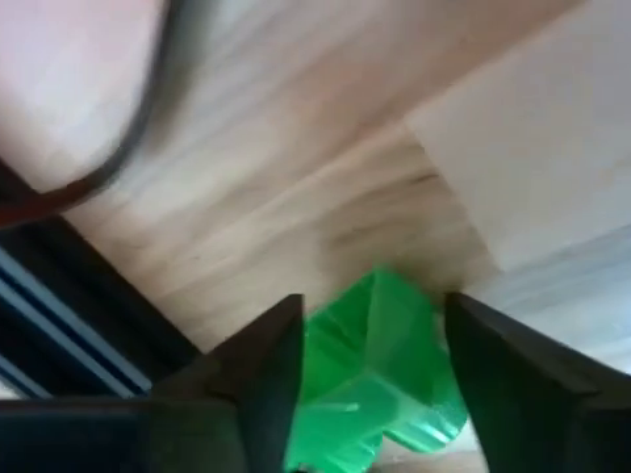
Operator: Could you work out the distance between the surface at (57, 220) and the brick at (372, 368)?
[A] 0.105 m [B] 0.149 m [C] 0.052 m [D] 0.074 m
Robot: A
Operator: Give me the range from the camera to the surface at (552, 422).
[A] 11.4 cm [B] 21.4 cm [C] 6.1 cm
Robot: C
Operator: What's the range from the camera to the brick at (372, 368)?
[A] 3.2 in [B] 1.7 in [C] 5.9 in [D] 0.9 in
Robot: A
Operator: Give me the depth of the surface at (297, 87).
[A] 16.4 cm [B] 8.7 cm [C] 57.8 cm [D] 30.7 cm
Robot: B
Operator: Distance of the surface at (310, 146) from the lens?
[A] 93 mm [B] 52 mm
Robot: A
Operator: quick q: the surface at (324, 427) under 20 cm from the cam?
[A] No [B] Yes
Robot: B
